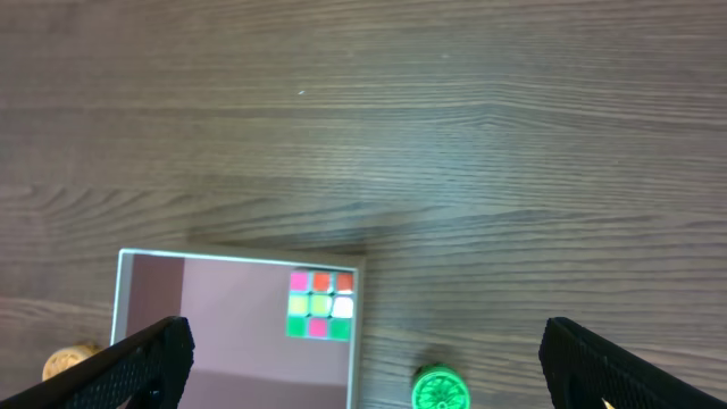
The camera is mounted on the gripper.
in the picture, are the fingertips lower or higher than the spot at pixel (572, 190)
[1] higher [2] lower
2
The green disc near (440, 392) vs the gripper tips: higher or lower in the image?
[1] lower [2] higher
1
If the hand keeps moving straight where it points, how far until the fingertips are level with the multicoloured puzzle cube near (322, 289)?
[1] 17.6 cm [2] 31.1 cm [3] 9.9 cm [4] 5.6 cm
1
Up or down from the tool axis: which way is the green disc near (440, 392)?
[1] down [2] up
1
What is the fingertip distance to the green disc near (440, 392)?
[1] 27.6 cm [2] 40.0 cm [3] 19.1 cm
1
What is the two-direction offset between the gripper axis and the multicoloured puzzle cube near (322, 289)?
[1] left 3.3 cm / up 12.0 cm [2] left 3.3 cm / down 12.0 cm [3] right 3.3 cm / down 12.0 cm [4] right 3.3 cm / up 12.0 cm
2
